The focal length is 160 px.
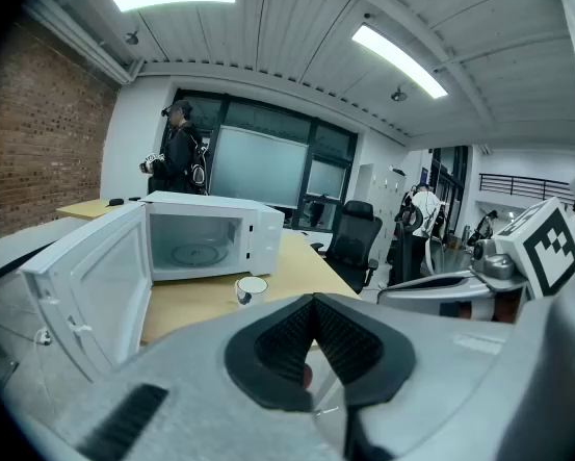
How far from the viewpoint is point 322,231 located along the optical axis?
273.7 centimetres

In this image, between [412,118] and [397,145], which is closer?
[412,118]

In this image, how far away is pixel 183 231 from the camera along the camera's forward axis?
1.995 ft

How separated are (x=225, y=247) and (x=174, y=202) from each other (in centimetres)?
30.5

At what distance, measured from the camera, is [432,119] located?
1491 mm

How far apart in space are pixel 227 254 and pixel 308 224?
2149 mm

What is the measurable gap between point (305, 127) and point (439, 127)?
2310mm

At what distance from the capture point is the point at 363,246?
1457 millimetres

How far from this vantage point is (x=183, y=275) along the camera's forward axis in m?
0.453

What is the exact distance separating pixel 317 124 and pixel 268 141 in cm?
87.3

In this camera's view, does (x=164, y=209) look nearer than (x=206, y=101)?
Yes

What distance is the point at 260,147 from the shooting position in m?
2.139

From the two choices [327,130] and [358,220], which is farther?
[327,130]

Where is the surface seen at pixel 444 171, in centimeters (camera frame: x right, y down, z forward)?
(396.7, -148.7, 269.5)

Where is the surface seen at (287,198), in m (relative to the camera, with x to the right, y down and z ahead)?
(-0.004, -0.512, 2.454)

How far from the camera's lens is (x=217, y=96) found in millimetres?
1782

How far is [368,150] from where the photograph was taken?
2.268 m

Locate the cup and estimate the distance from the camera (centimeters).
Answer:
[250,289], 37.1 centimeters
